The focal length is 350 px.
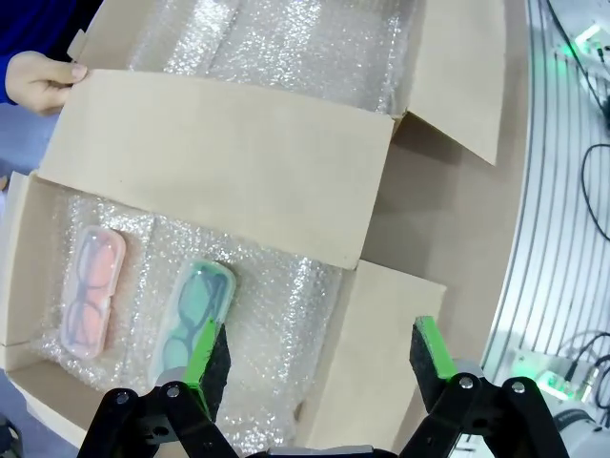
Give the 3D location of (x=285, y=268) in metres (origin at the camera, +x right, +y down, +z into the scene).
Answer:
(-0.020, 0.036, 0.365)

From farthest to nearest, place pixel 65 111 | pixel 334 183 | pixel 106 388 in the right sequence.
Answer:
pixel 106 388, pixel 65 111, pixel 334 183

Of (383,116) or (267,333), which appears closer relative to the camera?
(383,116)

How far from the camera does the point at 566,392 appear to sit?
15.66 inches

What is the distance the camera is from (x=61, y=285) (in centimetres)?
38.1

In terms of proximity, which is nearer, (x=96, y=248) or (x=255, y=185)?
(x=255, y=185)

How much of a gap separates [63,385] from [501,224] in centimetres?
56.8

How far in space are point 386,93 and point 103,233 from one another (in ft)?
1.232

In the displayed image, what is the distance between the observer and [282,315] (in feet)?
1.188

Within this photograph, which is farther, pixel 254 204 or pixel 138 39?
pixel 138 39

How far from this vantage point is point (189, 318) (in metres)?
0.344

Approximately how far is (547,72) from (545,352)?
52.8 centimetres

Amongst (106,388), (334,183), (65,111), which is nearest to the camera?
(334,183)

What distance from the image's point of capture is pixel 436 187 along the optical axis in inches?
14.23

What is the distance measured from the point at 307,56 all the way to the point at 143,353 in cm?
40.2

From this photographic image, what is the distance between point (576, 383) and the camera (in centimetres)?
43.2

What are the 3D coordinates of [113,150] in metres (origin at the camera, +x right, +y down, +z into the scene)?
(-0.176, -0.078, 0.280)

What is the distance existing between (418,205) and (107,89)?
0.353m

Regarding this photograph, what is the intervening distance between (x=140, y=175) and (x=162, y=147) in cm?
3.1

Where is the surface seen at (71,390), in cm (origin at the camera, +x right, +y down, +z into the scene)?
(-29.2, 19.5, 33.0)

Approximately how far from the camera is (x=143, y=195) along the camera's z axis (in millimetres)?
273

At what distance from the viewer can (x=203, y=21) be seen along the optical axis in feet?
1.215

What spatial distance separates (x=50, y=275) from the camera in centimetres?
37.9
